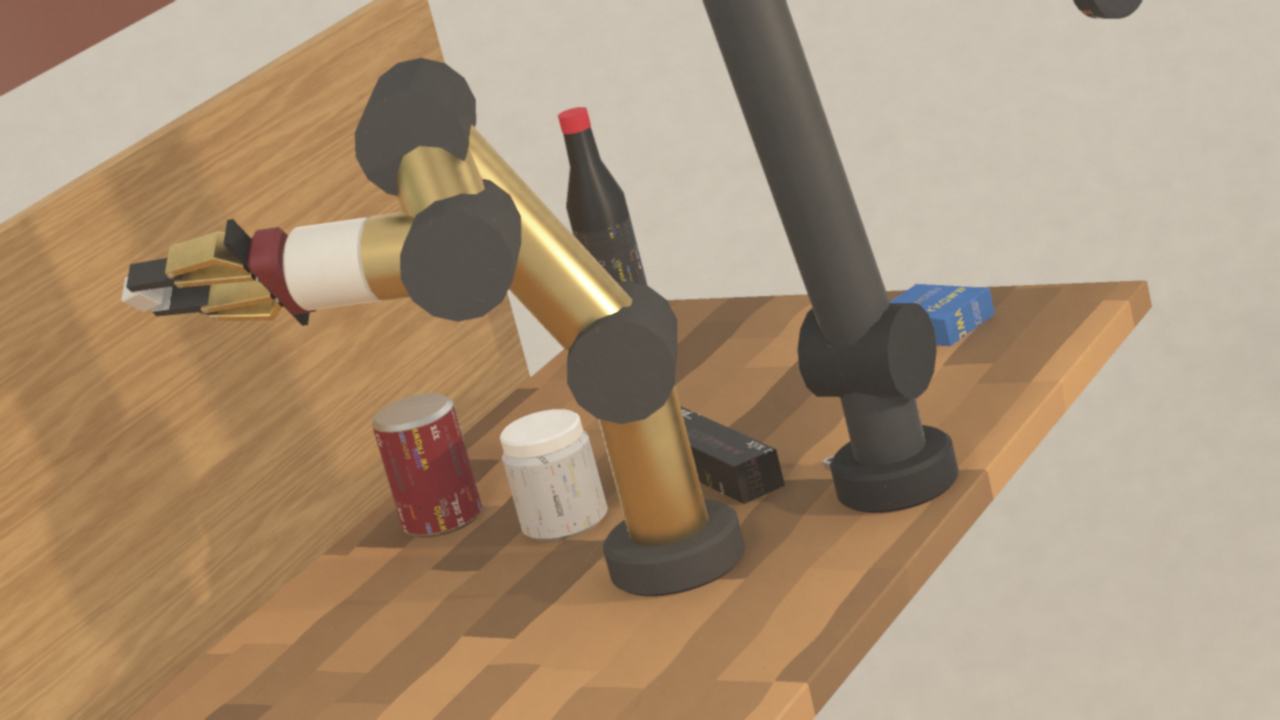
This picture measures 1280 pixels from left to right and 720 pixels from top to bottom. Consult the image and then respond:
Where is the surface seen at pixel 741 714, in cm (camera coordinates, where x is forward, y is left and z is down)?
(217.4, -7.4, 25.9)

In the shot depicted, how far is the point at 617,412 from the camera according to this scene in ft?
7.691

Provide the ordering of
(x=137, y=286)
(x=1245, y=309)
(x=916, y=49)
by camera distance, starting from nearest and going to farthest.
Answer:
1. (x=137, y=286)
2. (x=1245, y=309)
3. (x=916, y=49)

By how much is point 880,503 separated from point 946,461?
65mm

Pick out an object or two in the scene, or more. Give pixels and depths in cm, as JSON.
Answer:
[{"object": "bottle", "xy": [598, 203], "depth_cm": 293.6}]

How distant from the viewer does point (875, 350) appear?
7.840 ft

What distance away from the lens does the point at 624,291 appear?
7.753 ft

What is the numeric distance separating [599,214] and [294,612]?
593 mm

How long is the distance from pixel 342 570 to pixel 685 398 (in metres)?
0.385

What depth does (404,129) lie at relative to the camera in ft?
7.436

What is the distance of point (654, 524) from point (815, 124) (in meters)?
0.348

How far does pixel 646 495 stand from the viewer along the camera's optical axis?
93.88 inches

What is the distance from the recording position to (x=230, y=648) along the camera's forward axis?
2.504 m

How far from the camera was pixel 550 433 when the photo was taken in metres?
2.523

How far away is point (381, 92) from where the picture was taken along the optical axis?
2278 millimetres

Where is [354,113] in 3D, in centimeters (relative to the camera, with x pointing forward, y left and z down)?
(294.3, 28.2, -24.4)

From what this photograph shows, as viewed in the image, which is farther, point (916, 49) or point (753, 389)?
point (916, 49)

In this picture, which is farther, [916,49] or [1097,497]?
[916,49]
